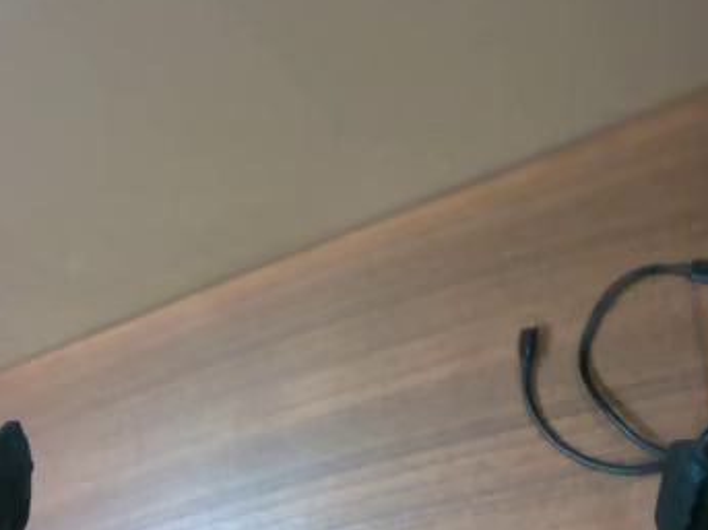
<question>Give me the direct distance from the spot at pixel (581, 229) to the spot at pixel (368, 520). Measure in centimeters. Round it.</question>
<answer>28 centimeters</answer>
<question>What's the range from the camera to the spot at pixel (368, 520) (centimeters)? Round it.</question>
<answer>50 centimeters</answer>
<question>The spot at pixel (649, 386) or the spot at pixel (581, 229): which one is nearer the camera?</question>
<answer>The spot at pixel (649, 386)</answer>
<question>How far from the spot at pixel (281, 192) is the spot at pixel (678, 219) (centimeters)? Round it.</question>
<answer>33 centimeters</answer>
